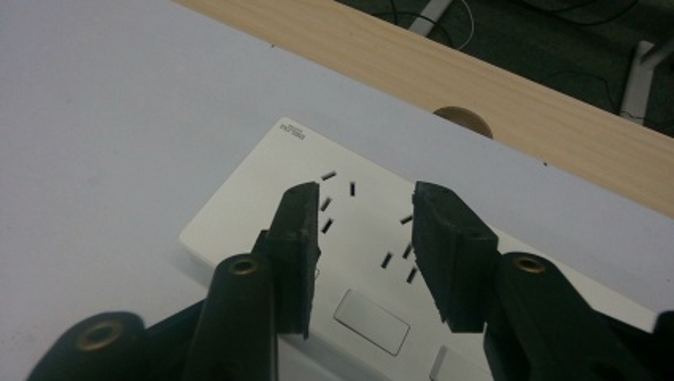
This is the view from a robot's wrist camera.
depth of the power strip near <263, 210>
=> about 162 mm
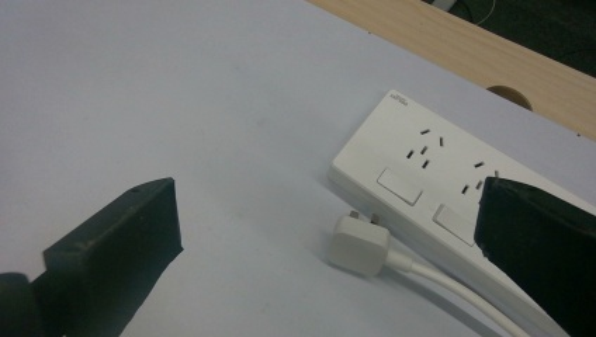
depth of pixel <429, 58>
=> about 317 mm
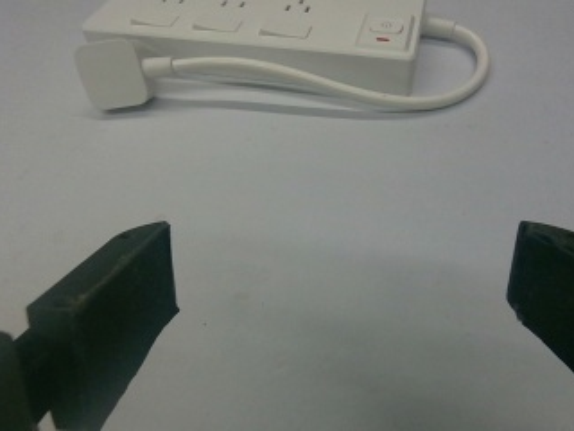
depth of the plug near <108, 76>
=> about 224 mm
